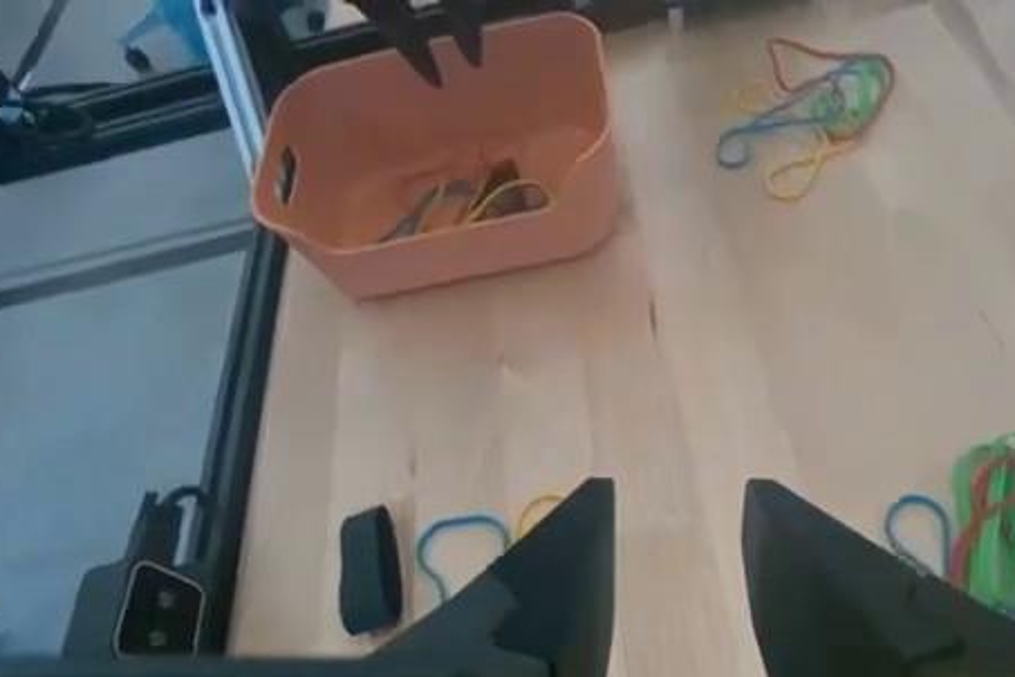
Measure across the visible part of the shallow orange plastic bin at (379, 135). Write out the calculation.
Real span: about 22.5 cm
Edge pixels: (253, 197), (609, 126)
Span in the image = sqrt((609 - 253)^2 + (197 - 126)^2) = 363 px
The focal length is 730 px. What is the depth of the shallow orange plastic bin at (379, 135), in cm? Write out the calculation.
Depth = focal length * real span / span in the image = 730 * 22.5 / 363 = 45.2 cm
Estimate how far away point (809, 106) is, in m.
0.476
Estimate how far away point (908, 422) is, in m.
0.344
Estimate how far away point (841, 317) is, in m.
0.383
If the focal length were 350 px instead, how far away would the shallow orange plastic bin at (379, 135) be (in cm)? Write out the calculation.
Depth = focal length * real span / span in the image = 350 * 22.5 / 363 = 21.7 cm
